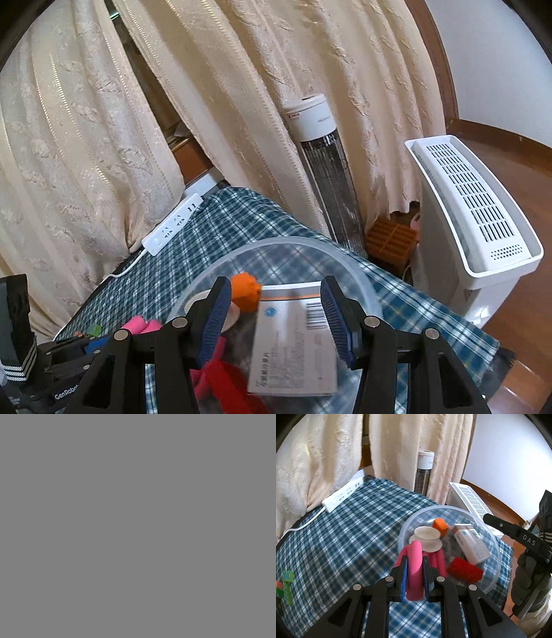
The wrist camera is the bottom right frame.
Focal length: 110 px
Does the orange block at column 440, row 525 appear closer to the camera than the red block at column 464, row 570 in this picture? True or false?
false

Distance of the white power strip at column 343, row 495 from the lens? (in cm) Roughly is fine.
30

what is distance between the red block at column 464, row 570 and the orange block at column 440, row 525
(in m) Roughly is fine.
0.10

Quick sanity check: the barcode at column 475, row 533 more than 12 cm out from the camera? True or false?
true

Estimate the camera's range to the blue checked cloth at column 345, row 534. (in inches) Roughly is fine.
9

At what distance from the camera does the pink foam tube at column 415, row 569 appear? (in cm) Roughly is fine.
10

